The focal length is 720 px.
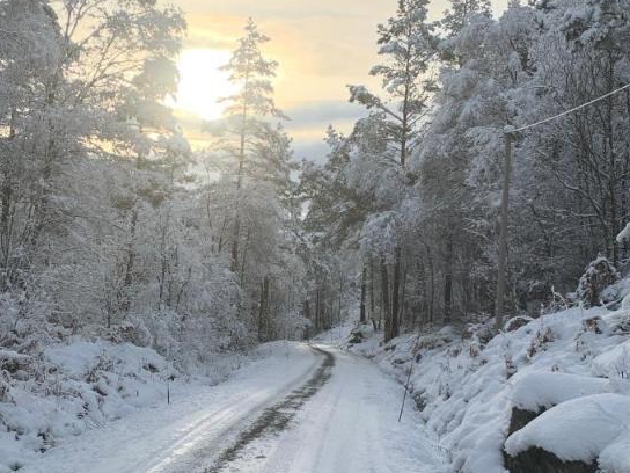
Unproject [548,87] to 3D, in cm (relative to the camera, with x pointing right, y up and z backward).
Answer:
(780, 493, -2628)

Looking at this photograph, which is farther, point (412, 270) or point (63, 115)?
point (412, 270)

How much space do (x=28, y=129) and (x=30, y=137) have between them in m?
0.22

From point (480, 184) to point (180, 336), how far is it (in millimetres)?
13858

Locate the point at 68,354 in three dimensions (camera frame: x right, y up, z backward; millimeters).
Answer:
(-5831, -2768, -16234)

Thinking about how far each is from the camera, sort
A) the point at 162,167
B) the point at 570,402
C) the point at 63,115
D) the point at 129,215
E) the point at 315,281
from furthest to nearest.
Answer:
the point at 315,281
the point at 162,167
the point at 129,215
the point at 63,115
the point at 570,402

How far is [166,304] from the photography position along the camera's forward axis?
2539cm

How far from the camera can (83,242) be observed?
20308 mm

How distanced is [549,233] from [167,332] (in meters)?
16.1

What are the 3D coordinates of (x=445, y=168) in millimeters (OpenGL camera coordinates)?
(5984, 3054, -35412)

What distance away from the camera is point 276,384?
2115 centimetres

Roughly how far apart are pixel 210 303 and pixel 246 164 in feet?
46.9

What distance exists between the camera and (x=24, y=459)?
31.8ft

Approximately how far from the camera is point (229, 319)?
33244 mm

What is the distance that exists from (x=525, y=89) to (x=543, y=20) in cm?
377

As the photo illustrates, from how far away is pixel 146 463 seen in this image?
9.76m

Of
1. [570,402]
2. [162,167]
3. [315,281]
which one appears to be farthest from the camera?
[315,281]

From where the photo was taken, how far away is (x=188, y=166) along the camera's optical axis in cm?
3768

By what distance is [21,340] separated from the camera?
14405mm

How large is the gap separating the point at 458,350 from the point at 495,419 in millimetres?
12203

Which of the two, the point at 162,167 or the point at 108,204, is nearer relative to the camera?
the point at 108,204

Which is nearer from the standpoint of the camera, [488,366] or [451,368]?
[488,366]

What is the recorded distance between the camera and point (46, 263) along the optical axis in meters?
19.9
